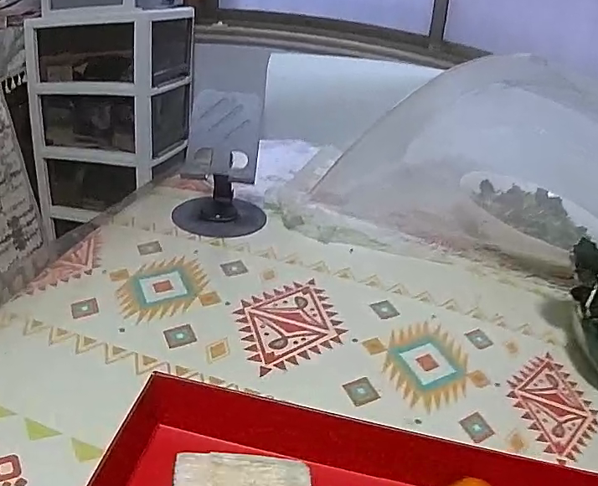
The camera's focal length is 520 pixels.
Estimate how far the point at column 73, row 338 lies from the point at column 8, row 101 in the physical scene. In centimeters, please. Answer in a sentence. A straight line from the point at column 8, row 101 to the point at column 73, row 338 would be 123.2 cm long.
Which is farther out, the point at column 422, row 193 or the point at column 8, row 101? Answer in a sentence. In this photo, of the point at column 422, row 193 and the point at column 8, row 101, the more distant one is the point at column 8, row 101.
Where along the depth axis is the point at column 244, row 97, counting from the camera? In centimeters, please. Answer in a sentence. Relative to the camera, the point at column 244, row 97 sits at a depth of 41.2 cm.
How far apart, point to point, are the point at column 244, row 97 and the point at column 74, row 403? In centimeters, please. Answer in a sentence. As the crow flies, the point at column 244, row 97 to the point at column 74, row 403 is 27.5 cm.
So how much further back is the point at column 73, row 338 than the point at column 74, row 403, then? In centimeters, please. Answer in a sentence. Measured from the camera, the point at column 73, row 338 sits behind the point at column 74, row 403 by 4.6 cm.
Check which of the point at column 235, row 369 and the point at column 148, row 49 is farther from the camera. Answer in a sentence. From the camera's viewpoint, the farther of the point at column 235, row 369 and the point at column 148, row 49 is the point at column 148, row 49.
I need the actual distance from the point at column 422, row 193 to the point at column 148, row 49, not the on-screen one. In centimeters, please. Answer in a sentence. The point at column 422, row 193 and the point at column 148, row 49 sit about 97.4 cm from each other.
